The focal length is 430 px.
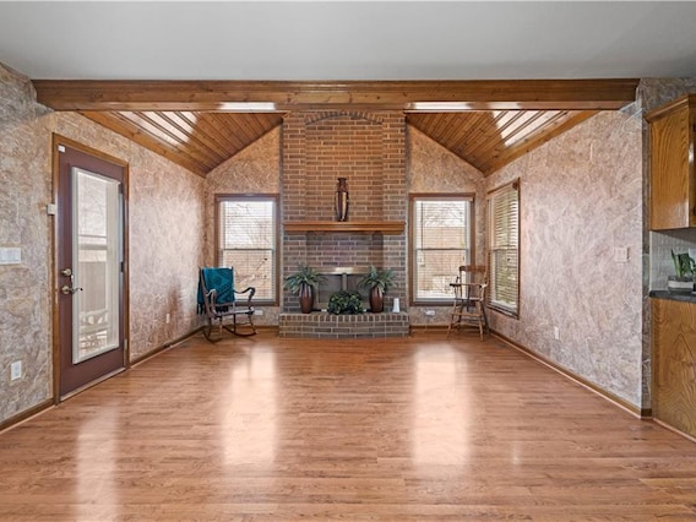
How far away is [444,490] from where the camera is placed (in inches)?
85.0

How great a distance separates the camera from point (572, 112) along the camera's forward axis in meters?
3.94

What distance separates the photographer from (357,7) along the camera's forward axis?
221 cm

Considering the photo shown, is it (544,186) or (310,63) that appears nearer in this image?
(310,63)

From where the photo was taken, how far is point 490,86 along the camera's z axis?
315 centimetres

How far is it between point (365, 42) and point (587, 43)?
4.31 feet

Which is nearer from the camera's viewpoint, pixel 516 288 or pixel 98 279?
pixel 98 279

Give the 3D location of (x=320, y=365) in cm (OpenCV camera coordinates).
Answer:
(-29, 110, 454)

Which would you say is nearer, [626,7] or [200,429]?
[626,7]

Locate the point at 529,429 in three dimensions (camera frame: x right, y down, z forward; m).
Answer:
(1.20, 1.11, 2.90)

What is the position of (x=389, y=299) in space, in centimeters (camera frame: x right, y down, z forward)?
(61, 58, 649)

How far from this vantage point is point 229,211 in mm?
6717

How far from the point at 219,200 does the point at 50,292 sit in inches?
143

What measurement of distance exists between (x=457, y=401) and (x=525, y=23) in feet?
8.59

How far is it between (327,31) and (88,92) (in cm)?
191

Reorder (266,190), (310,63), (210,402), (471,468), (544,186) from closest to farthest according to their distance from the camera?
1. (471,468)
2. (310,63)
3. (210,402)
4. (544,186)
5. (266,190)

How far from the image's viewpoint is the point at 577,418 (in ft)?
10.1

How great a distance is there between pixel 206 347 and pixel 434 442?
357 centimetres

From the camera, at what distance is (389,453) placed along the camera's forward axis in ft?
8.29

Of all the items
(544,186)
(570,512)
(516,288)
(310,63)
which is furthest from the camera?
(516,288)

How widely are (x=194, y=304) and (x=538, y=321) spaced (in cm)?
454

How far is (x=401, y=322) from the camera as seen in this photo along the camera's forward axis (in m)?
6.14

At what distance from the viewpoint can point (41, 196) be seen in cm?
317
